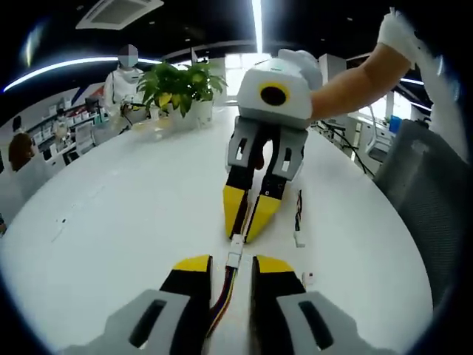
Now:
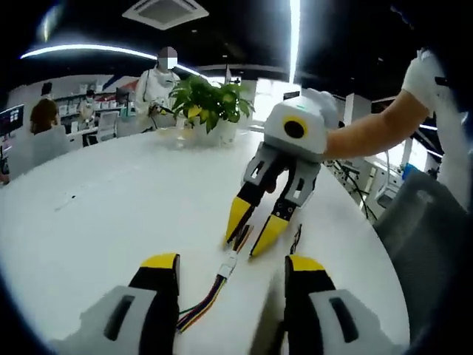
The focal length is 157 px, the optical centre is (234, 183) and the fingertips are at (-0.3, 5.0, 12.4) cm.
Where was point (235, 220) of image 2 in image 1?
[232, 210]
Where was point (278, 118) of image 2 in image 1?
[253, 86]
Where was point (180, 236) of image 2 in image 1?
[178, 233]
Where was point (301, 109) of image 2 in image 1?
[278, 72]
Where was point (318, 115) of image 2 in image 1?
[299, 77]
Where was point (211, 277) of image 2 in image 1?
[221, 270]
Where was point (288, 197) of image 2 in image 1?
[276, 171]
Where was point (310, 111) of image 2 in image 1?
[289, 73]
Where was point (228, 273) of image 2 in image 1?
[236, 261]
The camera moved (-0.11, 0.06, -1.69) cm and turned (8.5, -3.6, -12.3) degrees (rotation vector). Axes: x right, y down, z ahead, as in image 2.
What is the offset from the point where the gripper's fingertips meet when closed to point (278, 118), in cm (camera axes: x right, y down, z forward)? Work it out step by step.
In image 1: (253, 86)
Lens distortion: too large to triangulate
Depth by eye ~ 15.9 cm
Right of the camera ~ 5.0 cm
Down from the camera ~ -7.3 cm
From the fingertips = (right, down, depth) - fingertips = (5.0, -7.3, 15.9) - (-0.3, 5.0, 12.4) = (5.3, -12.3, 3.5) cm
Is that point where the fingertips would close? no
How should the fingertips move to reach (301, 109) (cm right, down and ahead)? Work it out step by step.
In image 1: (278, 72)
Lens distortion: too large to triangulate
Depth by eye ~ 14.0 cm
Right of the camera ~ 7.1 cm
Down from the camera ~ -7.8 cm
From the fingertips = (right, down, depth) - fingertips = (7.1, -7.8, 14.0) - (-0.3, 5.0, 12.4) = (7.4, -12.8, 1.6) cm
Is that point where the fingertips would close? no
